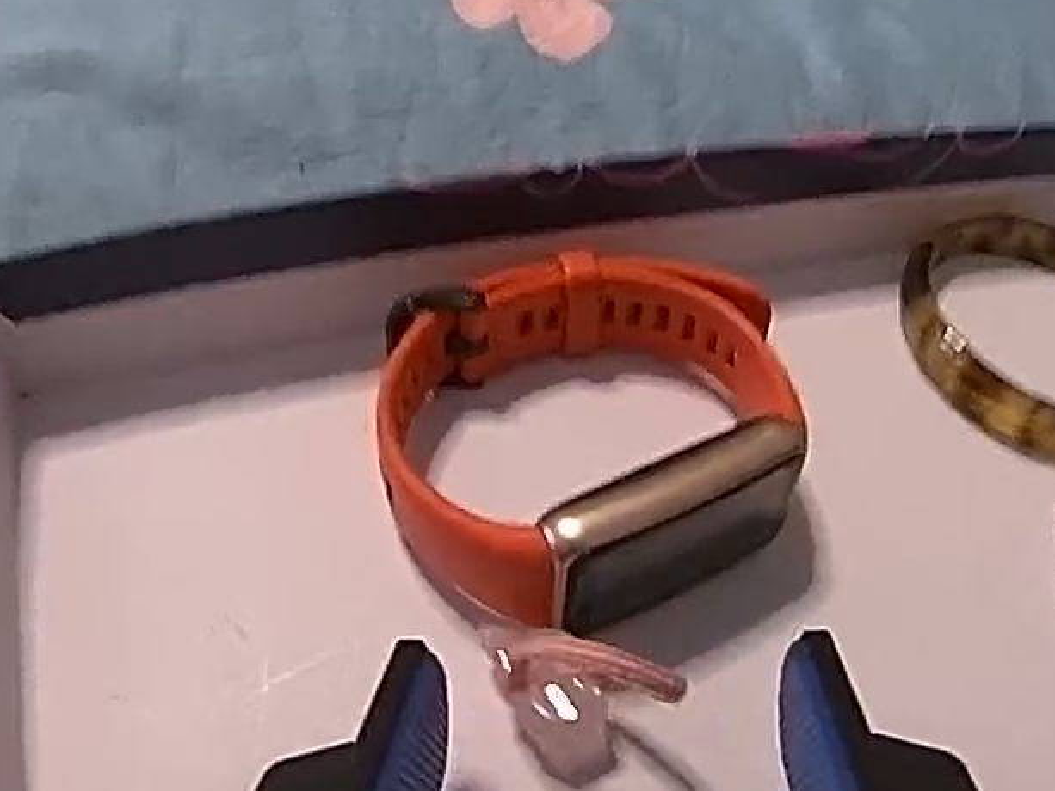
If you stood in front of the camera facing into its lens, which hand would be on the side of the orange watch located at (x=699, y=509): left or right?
left
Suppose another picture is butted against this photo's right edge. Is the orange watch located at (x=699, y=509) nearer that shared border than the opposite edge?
yes
